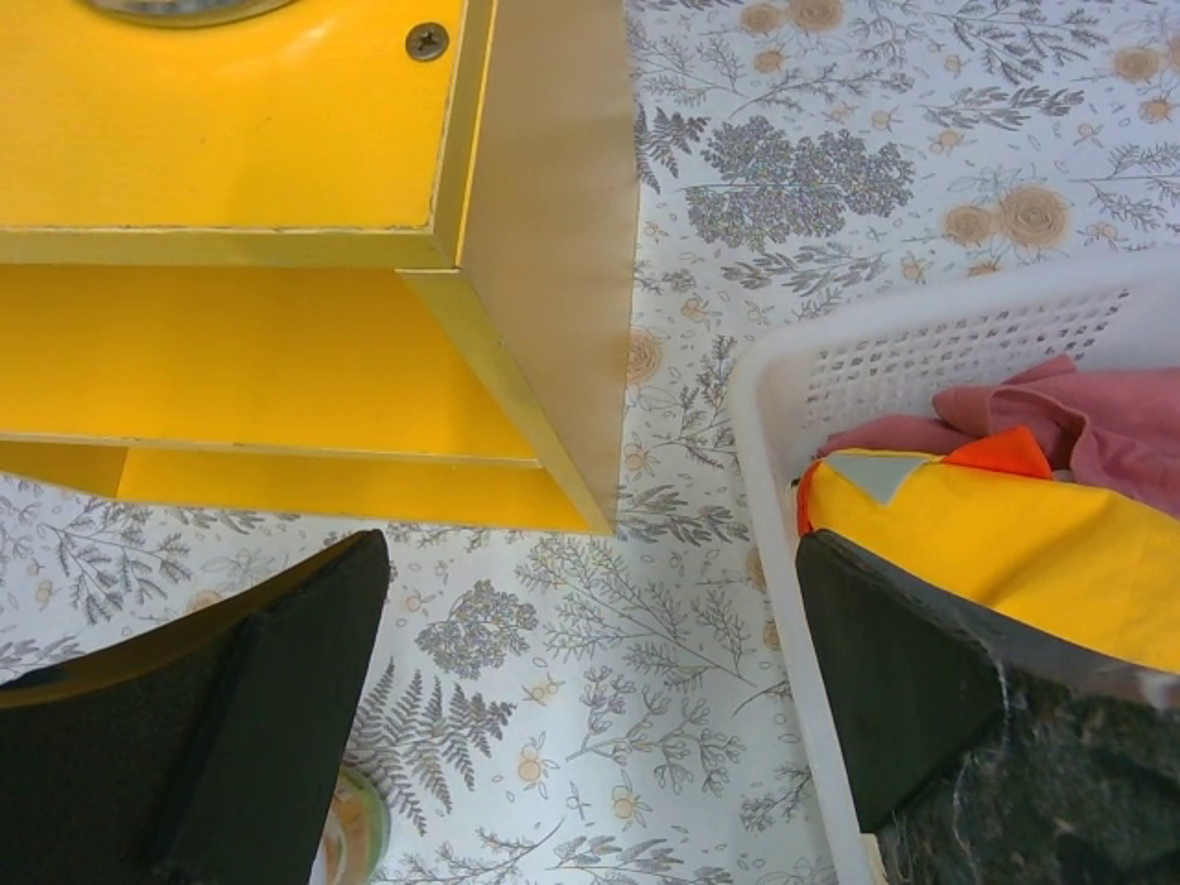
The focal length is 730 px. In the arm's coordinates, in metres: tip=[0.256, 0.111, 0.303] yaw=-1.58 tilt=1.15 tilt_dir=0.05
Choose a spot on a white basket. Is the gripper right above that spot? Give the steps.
White basket: pixel (850, 367)
Going straight down, the gripper lands at: (657, 613)
Offset right in the image ≈ 0.109 m
Offset up in the image ≈ 0.123 m
Image right, in the arm's axes = (cos(yaw), sin(yaw)) = (cos(-1.58), sin(-1.58)) = (-0.009, -1.000)
Image up, in the arm's axes = (-sin(yaw), cos(yaw)) = (1.000, -0.009)
Move = offset right * image right + offset up * image up = 0.109 * (-0.009, -1.000) + 0.123 * (1.000, -0.009) = (0.122, -0.110) m
Target = tip + move = (0.256, 0.111) + (0.122, -0.110) = (0.378, 0.001) m
Distance to move = sqrt(0.122^2 + (-0.110)^2) = 0.164 m
Lined up (within 0.02 m)? 0.164 >= 0.02, so no
